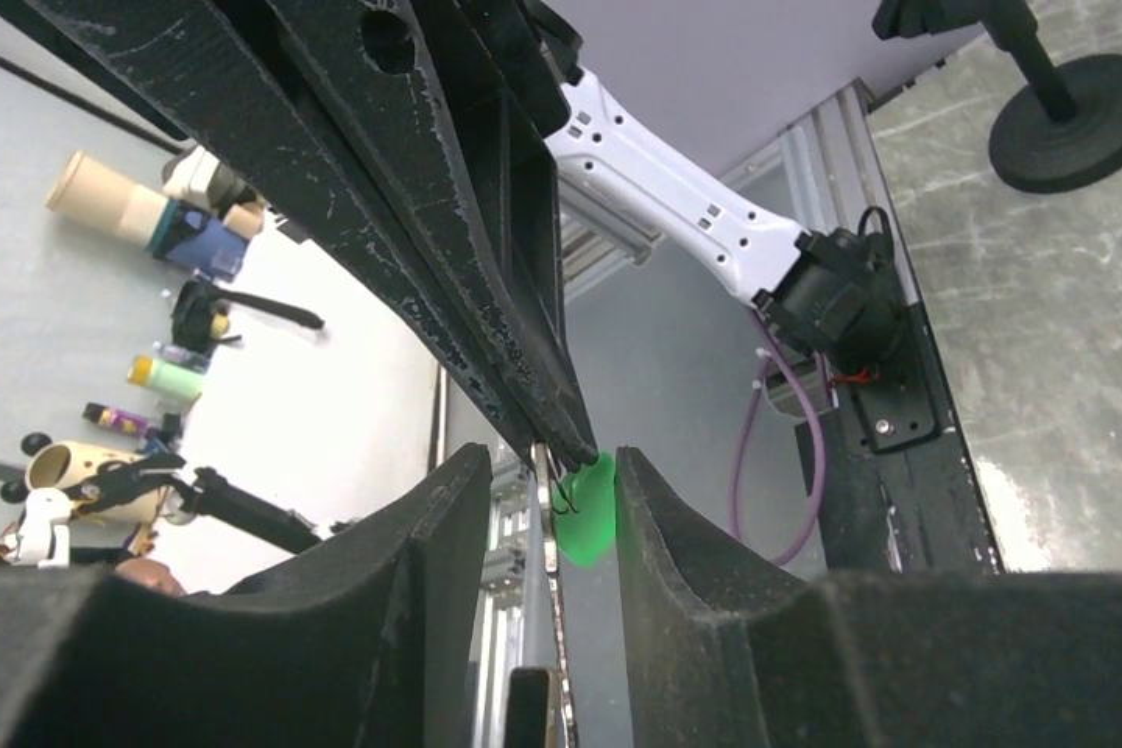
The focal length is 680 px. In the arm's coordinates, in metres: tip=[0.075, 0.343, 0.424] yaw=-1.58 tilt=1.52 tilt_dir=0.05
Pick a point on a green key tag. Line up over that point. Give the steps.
Green key tag: at (585, 494)
Where the gripper would land: (1117, 693)
Gap right in the picture ≈ 0.014 m, after correcting for the viewing angle (in raw pixels, the point is left of the landing spot)
Gap up in the picture ≈ -0.015 m, after correcting for the viewing angle (in raw pixels, the point is above the landing spot)
Picture right, in the arm's axes = (cos(yaw), sin(yaw)) = (cos(-1.58), sin(-1.58)) = (-0.009, -1.000)
Picture up, in the arm's axes = (-sin(yaw), cos(yaw)) = (1.000, -0.009)
Move = gap right × picture right + gap up × picture up = 0.014 × (-0.009, -1.000) + (-0.015) × (1.000, -0.009) = (-0.015, -0.014) m
New position = tip + move = (0.075, 0.343) + (-0.015, -0.014) = (0.060, 0.329) m
Length of the move = √((-0.015)² + (-0.014)²) = 0.021 m
Already lined up (within 0.02 m)? 0.021 ≥ 0.02, so no
